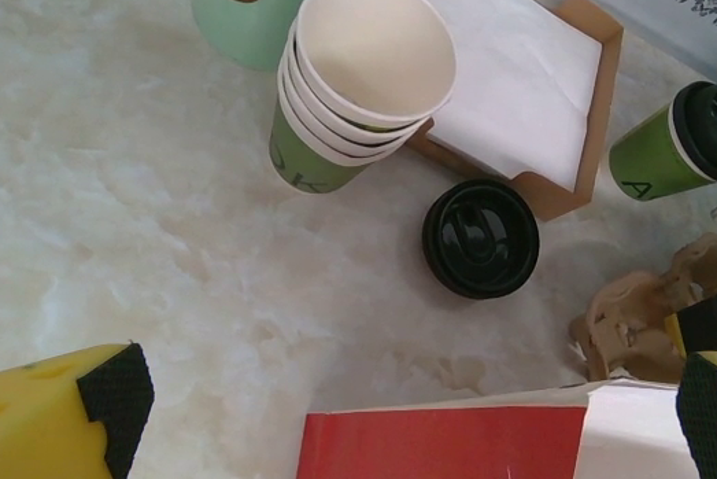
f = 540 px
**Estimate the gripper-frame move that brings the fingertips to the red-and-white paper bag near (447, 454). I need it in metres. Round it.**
right by 0.01, down by 0.09 and forward by 0.05

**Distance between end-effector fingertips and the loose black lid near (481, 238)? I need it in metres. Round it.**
0.33

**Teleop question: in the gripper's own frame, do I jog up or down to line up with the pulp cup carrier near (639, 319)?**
down

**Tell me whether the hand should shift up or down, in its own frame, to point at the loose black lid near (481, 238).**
down

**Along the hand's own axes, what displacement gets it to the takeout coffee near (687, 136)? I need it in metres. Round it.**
right by 0.22, down by 0.09 and forward by 0.33

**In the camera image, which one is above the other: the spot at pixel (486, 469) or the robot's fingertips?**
the robot's fingertips

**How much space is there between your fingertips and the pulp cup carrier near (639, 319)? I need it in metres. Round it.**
0.41

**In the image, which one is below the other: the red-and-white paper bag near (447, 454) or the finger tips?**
the red-and-white paper bag near (447, 454)

